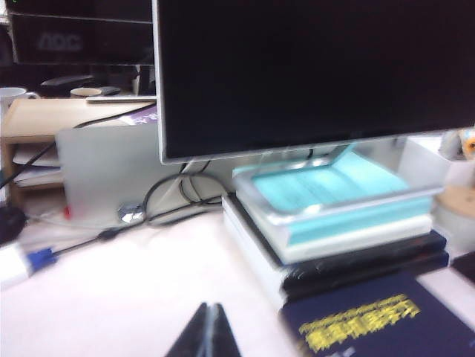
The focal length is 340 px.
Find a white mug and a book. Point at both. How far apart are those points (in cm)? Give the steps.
White mug: pixel (9, 93), depth ~ 73.7 cm
Book: pixel (387, 316), depth ~ 39.6 cm
Difference across the image ~ 76.3 cm
Depth difference = 73.7 - 39.6 = 34.1 cm
Straight-line distance = sqrt(difference across the image**2 + depth difference**2) = sqrt(76.3**2 + 34.1**2) = 83.6 cm
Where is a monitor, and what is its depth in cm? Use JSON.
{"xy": [263, 74], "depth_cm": 35.9}
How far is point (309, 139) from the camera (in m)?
0.428
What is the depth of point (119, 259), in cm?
47.2
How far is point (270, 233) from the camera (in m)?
0.452
